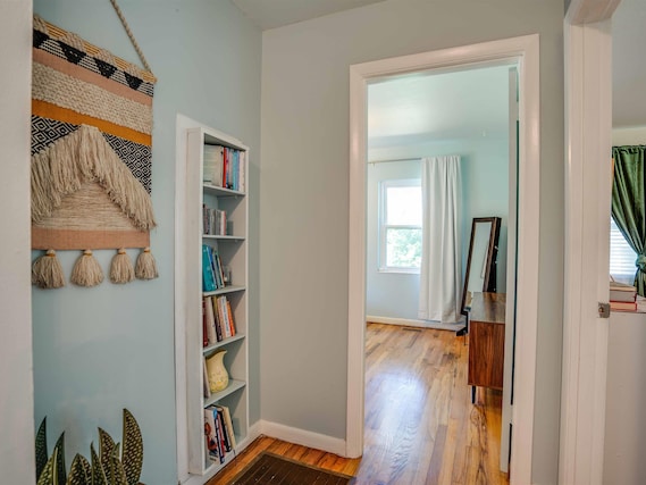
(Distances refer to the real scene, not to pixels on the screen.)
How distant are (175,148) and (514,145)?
1.73 meters

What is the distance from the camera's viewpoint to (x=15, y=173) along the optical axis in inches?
28.8

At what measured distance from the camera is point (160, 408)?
1.47 metres

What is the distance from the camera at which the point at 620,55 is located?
7.26ft

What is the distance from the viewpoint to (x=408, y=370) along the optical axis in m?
3.20

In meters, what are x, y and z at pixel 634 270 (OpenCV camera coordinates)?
(3.38, 0.31, 3.59)

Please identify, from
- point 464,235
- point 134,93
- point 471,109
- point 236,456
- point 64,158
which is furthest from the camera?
point 464,235

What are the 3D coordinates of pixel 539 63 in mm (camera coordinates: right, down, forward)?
(1013, -837, 1547)

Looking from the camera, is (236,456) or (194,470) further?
(236,456)

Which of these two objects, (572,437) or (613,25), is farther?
(613,25)

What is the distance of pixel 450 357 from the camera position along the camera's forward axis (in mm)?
3558

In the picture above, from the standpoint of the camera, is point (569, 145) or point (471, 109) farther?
point (471, 109)

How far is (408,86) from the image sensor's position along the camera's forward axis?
2.79 meters

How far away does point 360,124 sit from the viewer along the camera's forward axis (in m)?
1.86

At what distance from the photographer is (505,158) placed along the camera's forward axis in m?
4.28

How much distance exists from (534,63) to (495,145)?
3078mm

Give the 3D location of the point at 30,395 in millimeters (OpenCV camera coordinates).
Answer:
(-653, 342, 750)

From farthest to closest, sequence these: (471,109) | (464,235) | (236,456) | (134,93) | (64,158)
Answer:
(464,235)
(471,109)
(236,456)
(134,93)
(64,158)

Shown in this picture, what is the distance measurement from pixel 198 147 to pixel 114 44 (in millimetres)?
465

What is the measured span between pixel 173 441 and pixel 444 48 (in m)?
2.31

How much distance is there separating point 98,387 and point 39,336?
31 cm

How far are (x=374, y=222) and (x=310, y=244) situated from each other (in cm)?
312

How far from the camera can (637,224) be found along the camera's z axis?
11.4 feet
